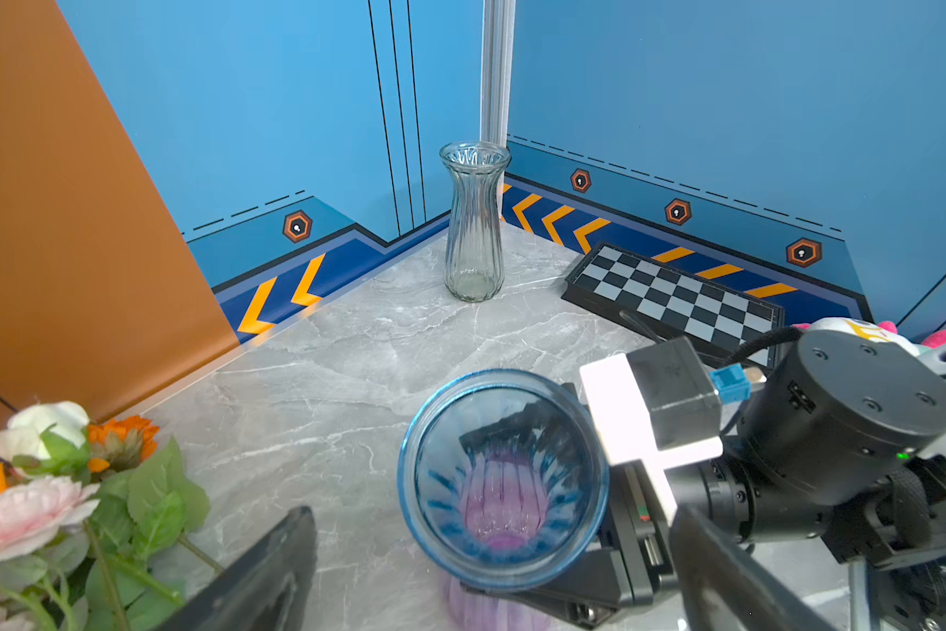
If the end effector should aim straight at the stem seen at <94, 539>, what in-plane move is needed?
left by 31.1 cm / down by 18.6 cm
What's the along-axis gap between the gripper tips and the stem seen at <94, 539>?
12.4 cm
